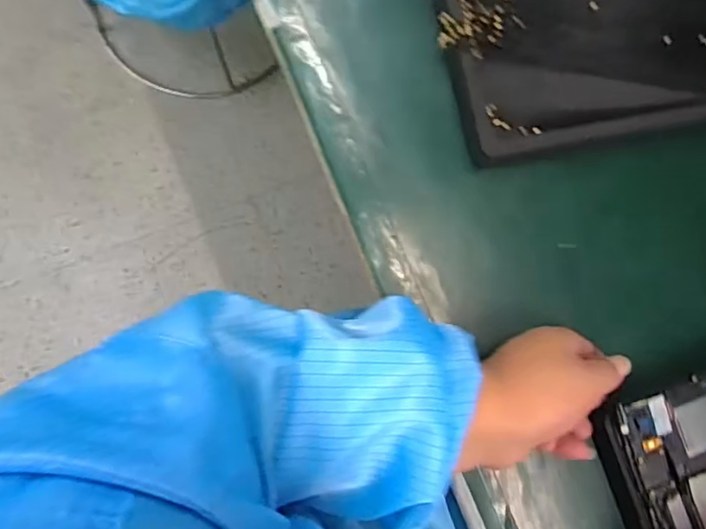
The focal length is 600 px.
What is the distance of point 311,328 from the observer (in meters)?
0.273

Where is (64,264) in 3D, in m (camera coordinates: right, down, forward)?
(-0.505, 0.007, 1.136)

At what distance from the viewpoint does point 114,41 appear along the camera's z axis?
3.892 feet

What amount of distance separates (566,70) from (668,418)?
23.6 centimetres

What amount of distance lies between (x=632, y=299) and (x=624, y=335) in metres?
0.029

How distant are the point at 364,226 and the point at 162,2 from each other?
0.668 metres

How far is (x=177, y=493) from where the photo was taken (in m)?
0.197

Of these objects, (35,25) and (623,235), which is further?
(35,25)

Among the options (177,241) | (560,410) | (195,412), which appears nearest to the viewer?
(195,412)

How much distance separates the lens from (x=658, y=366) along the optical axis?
1.170ft

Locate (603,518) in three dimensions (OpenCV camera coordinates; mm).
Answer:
(161, 163, 357)

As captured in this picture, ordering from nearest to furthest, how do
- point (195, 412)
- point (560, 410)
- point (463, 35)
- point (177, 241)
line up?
point (195, 412) < point (560, 410) < point (463, 35) < point (177, 241)

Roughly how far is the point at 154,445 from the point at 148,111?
1.038 meters

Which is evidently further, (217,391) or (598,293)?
(598,293)

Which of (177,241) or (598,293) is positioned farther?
(177,241)

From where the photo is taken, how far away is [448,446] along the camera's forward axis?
0.265 m

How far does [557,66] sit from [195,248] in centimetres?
85.8

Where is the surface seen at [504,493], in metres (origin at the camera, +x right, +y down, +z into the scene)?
(0.096, 0.145, 0.357)

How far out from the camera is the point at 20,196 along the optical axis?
1.141m

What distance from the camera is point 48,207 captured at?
1.145m

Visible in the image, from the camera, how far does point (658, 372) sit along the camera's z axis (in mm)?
354

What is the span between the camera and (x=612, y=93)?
0.400 metres

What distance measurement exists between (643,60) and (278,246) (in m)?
0.805
